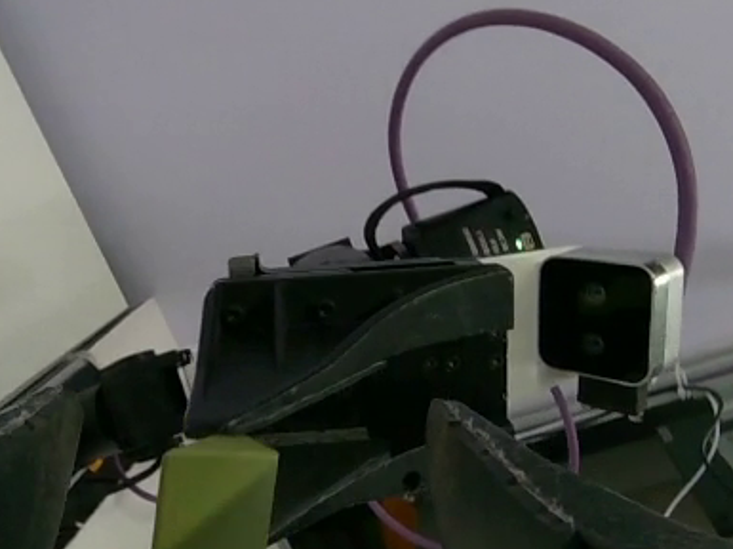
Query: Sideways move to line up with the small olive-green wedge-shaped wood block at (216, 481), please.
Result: 0.7 cm to the left
